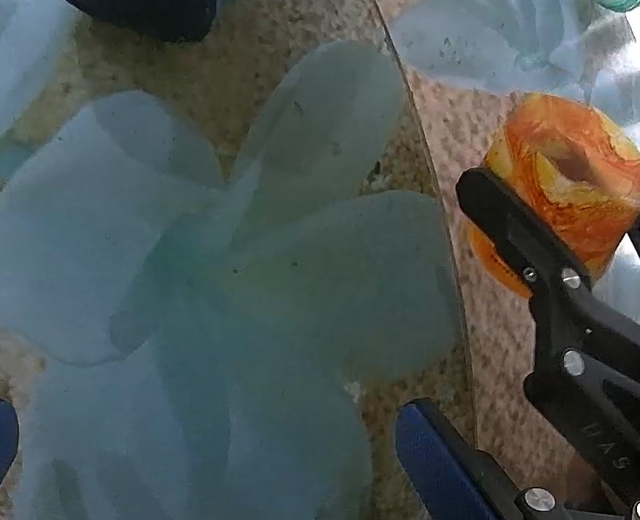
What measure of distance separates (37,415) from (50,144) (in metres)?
0.103

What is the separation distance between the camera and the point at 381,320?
0.602ft

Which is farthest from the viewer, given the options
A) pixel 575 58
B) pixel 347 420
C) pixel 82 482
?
pixel 575 58

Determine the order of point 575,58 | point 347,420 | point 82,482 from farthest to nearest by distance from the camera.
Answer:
1. point 575,58
2. point 347,420
3. point 82,482

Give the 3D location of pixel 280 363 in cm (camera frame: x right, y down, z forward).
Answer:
(-1.4, 3.8, 16.7)

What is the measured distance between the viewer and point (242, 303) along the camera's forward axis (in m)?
0.164

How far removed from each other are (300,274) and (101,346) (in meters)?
0.079

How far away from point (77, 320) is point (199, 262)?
50 mm

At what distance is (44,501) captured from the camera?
0.444 ft

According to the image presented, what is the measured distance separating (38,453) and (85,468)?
2.0cm

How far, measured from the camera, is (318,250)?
6.92 inches

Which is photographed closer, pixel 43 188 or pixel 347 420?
pixel 43 188

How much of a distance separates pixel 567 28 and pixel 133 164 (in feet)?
0.921

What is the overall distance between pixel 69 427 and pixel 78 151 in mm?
104

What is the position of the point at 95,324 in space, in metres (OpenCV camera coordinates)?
(-0.080, 0.023, 0.148)

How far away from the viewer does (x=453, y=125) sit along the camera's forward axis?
0.659ft

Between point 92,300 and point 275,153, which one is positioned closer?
point 92,300

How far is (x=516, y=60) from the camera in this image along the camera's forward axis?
220 mm

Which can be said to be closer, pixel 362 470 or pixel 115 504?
pixel 115 504

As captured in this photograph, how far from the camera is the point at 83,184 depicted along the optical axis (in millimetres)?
148

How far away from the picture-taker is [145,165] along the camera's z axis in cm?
15.6

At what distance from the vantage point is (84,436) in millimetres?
143

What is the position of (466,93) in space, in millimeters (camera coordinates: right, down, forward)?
(75, -80, 204)
